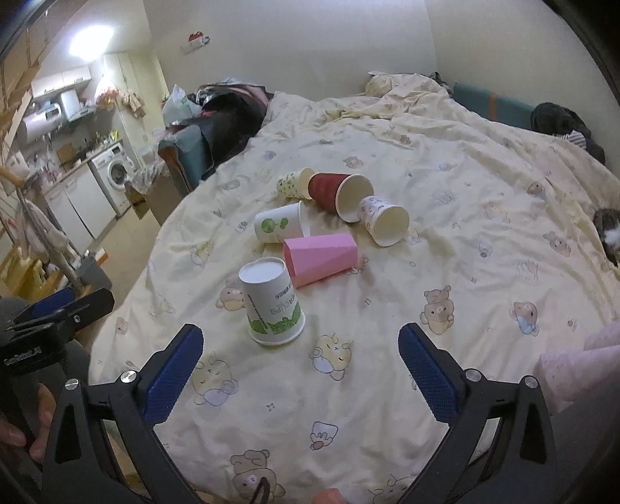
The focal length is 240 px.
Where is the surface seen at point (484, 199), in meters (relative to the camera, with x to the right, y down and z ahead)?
(0.377, -0.119, 0.371)

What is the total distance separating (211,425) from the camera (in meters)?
0.19

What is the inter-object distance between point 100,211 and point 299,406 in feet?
9.39

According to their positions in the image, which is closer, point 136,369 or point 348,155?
point 136,369

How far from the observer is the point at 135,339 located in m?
0.26

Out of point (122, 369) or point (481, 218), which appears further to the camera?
point (481, 218)

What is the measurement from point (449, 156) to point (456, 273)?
0.44m

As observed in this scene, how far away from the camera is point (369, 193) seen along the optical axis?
0.40 metres

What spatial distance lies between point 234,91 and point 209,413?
141.7 centimetres

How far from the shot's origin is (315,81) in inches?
52.43

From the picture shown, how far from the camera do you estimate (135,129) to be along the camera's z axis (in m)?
2.25

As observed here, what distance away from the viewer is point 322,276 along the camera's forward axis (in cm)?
32.8

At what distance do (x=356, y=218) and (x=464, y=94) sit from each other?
1389 mm

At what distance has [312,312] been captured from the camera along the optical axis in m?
0.29

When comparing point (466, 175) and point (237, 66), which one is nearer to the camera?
point (466, 175)

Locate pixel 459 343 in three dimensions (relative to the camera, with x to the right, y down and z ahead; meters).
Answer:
(0.178, 0.095, 0.210)

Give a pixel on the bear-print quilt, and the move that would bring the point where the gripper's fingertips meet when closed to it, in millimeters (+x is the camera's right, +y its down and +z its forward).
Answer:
(445, 232), offset (236, -78, 209)

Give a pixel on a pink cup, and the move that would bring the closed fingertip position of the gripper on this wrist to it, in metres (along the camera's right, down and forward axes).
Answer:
(319,257), offset (0.024, -0.037, 0.182)

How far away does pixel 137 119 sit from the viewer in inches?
87.50
